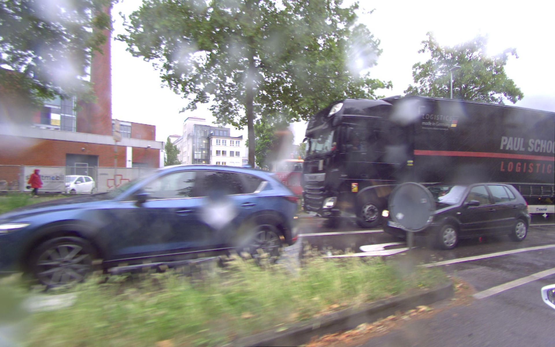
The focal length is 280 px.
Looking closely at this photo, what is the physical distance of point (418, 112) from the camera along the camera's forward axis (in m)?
9.07

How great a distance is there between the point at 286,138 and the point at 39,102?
2767 centimetres

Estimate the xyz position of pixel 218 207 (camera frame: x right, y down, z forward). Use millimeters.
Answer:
(-937, 469, 4376)

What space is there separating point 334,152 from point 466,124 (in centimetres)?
500

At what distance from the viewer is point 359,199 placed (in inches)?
328

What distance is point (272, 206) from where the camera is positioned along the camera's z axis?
4.74 meters

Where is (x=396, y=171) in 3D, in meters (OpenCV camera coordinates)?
(3.57, -0.14, 8.68)

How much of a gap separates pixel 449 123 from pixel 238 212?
27.4 feet

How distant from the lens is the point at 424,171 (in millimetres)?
9039

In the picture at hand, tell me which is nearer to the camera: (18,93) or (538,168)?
(538,168)

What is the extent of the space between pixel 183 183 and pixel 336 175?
16.1 ft

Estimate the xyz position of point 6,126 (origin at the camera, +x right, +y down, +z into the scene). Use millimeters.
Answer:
(-21394, -3684, 22300)

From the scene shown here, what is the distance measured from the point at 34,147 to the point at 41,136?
1055mm

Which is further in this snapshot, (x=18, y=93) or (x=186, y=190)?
(x=18, y=93)

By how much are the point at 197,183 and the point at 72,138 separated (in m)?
27.7

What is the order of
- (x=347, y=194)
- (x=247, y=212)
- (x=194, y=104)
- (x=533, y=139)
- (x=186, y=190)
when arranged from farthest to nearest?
1. (x=194, y=104)
2. (x=533, y=139)
3. (x=347, y=194)
4. (x=247, y=212)
5. (x=186, y=190)

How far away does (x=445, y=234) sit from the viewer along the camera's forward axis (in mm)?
5960

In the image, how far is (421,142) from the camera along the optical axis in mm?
9054

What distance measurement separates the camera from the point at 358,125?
28.7 feet

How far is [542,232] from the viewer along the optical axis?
11.1m

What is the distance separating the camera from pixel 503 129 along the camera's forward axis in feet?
32.9

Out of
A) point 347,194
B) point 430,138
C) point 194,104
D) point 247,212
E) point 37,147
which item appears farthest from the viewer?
point 37,147
